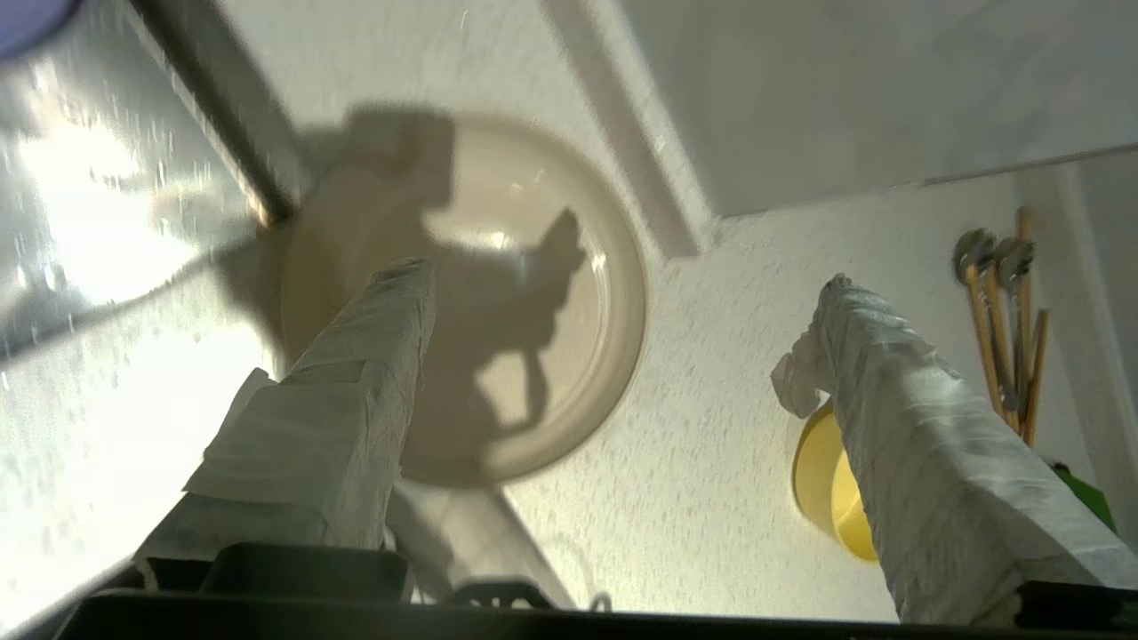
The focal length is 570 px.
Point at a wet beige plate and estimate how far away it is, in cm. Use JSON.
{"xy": [495, 205], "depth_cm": 35.1}
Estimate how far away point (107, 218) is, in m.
0.287
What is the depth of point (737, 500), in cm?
40.9
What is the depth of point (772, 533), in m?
0.417
